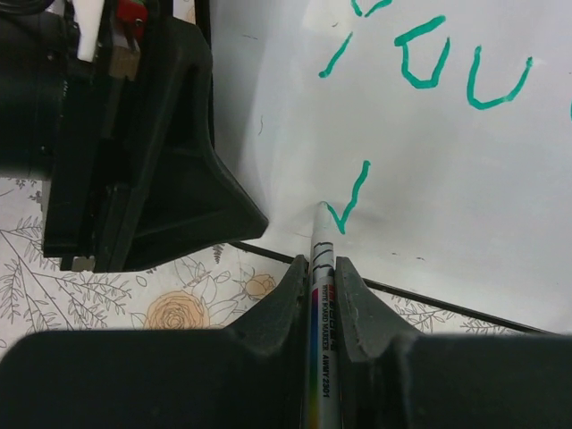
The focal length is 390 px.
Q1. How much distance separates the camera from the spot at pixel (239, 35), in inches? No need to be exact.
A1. 6 in.

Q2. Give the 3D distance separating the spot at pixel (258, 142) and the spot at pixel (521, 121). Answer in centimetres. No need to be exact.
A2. 11 cm.

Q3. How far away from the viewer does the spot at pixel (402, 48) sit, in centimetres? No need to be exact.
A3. 14 cm.

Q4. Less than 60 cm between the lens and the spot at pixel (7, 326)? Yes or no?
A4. Yes.

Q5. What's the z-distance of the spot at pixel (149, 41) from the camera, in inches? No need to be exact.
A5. 5 in.

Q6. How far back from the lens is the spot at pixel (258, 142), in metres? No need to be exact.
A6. 0.19 m.

